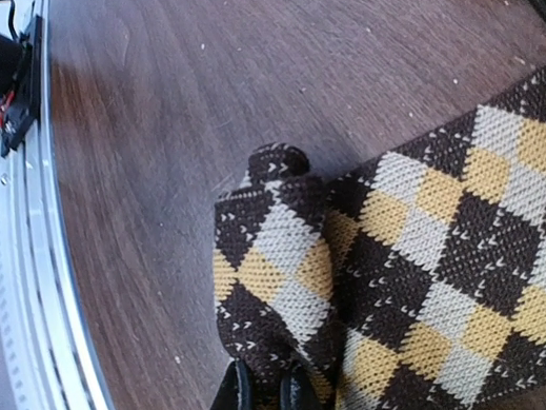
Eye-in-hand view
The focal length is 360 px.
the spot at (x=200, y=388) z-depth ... 121mm.
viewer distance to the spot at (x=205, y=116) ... 143mm.
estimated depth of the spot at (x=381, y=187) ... 95mm.
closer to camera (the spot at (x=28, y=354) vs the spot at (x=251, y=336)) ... The spot at (x=251, y=336).
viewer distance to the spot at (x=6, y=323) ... 214mm.
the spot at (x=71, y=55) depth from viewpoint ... 239mm.
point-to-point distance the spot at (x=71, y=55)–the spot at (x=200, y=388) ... 262mm.
